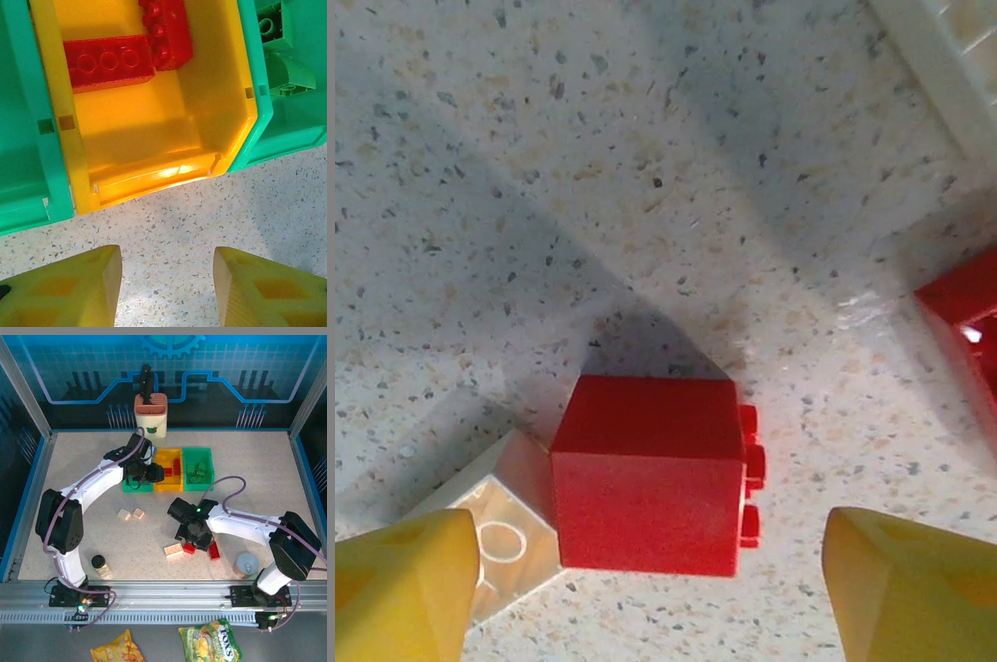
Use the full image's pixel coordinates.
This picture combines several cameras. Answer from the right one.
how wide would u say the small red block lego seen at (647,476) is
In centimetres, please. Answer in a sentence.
The real width of the small red block lego seen at (647,476) is roughly 3.8 centimetres.

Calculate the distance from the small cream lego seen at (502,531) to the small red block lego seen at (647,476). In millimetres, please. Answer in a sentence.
Taking depth into account, the small cream lego seen at (502,531) and the small red block lego seen at (647,476) are 44 millimetres apart.

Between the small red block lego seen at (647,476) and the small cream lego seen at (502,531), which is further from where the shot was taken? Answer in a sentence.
Between the small cream lego seen at (502,531) and the small red block lego seen at (647,476), the greater distance from the camera belongs to the small cream lego.

